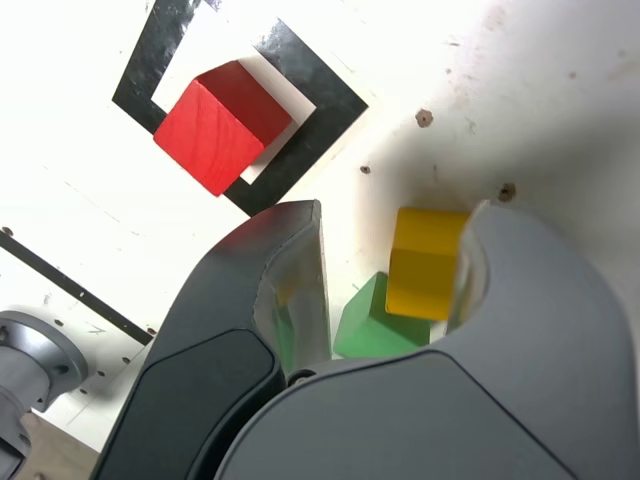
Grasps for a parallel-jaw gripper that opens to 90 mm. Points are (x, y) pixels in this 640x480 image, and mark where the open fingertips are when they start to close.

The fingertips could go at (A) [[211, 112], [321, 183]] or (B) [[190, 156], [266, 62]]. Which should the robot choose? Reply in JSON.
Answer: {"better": "B", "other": "finger_hits_object"}

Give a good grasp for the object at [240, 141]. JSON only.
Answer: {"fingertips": [[186, 73], [279, 168]]}

